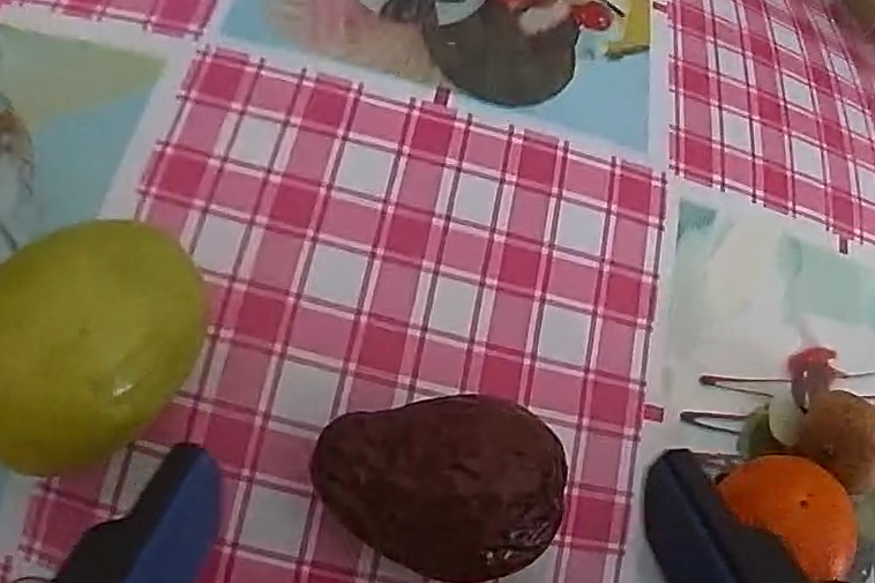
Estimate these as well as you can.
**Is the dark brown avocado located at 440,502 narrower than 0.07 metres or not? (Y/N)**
Y

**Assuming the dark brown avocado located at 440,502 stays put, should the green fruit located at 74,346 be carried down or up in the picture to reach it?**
down

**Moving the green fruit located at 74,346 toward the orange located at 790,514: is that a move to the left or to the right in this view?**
right

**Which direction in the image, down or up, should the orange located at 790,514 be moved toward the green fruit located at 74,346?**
up

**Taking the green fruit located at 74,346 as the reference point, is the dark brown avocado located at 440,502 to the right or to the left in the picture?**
right

